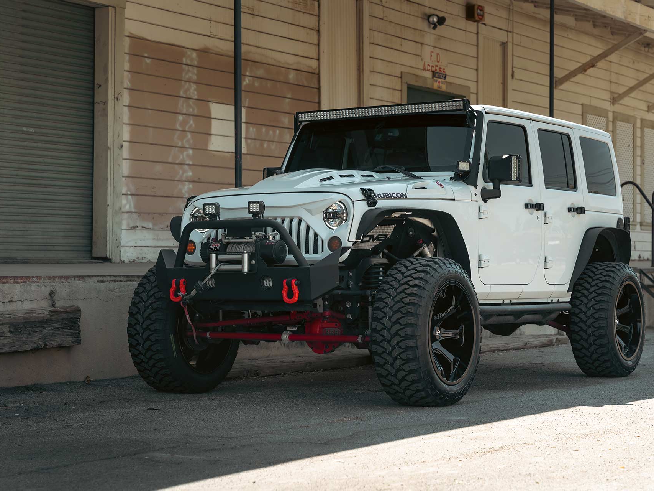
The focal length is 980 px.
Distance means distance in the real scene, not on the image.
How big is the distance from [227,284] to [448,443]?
1.92 metres

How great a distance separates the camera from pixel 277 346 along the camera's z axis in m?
9.05

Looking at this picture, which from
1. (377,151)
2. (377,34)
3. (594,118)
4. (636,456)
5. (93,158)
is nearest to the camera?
(636,456)

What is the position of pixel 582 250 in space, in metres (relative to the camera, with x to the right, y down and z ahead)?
(2.20, 0.04, 8.39)

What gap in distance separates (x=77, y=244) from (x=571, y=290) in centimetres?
566

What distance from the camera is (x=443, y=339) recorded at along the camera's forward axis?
6.66 metres

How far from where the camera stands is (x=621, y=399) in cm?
694

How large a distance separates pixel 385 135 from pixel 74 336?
2864 millimetres

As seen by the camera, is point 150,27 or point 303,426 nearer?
point 303,426

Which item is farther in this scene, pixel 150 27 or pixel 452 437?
pixel 150 27

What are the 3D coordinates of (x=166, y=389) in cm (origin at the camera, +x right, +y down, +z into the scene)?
(-117, 105, 718)

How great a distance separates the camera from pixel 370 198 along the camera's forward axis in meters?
6.29

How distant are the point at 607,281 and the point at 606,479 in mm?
4211

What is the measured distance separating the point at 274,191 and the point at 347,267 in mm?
719

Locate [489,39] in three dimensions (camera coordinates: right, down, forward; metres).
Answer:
(2.84, -3.60, 17.05)

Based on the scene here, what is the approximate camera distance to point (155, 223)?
11624mm

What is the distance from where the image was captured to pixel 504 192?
7466 millimetres

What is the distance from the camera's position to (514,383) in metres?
8.11

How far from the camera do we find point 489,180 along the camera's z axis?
7.21 m

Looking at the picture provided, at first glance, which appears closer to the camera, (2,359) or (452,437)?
(452,437)

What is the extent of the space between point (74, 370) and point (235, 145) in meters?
2.85

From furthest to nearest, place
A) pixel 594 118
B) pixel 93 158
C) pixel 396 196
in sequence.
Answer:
pixel 594 118
pixel 93 158
pixel 396 196

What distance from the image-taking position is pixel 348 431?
5507 mm
